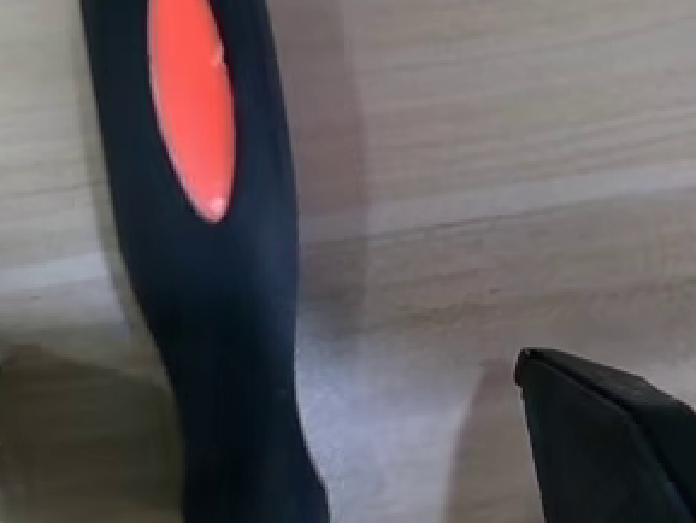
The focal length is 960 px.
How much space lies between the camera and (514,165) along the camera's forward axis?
0.465 feet

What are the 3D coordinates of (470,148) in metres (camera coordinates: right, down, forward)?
(0.017, -0.016, 0.141)

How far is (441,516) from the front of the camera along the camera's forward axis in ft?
0.430

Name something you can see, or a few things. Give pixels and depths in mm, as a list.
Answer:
- orange-and-black handle [203, 208]: 119 mm

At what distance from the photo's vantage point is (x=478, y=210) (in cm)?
13.9

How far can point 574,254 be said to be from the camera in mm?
141

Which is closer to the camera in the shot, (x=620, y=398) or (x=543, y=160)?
(x=620, y=398)

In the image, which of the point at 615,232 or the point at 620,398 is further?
the point at 615,232

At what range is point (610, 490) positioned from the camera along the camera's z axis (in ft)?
0.344

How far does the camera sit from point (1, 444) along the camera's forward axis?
12.2cm

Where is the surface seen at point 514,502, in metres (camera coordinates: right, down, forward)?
(0.022, 0.033, 0.134)

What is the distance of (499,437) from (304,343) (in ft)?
0.098

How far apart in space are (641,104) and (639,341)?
0.112ft

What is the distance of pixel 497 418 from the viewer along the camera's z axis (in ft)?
0.442

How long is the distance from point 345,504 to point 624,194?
0.195 ft

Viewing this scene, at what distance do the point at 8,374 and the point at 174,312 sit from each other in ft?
0.082

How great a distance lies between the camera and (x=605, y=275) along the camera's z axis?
141mm
